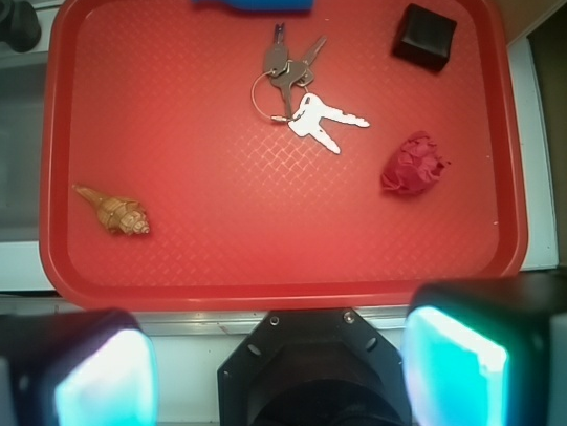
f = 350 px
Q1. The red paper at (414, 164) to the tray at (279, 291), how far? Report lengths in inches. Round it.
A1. approx. 6in

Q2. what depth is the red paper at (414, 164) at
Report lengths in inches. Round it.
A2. approx. 12in

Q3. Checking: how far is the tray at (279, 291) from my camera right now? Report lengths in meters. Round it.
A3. approx. 0.29m

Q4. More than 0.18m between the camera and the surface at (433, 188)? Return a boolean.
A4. true

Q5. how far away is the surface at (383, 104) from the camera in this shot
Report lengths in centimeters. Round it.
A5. approx. 32cm

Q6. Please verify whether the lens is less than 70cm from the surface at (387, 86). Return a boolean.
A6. true

